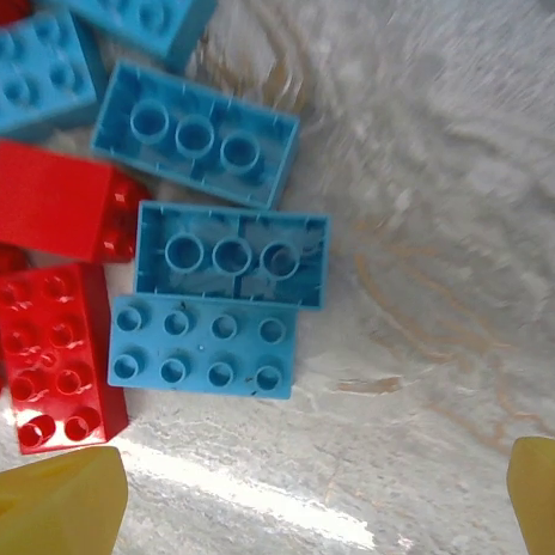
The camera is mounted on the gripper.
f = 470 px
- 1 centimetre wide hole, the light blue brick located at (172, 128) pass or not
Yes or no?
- no
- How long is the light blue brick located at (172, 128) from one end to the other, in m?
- 0.065 metres or so.
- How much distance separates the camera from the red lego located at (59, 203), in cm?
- Maybe 14.7 centimetres.
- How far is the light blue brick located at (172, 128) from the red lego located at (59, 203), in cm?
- My estimate is 4.4 centimetres.
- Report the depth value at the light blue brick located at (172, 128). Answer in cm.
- Close to 15.7 centimetres.
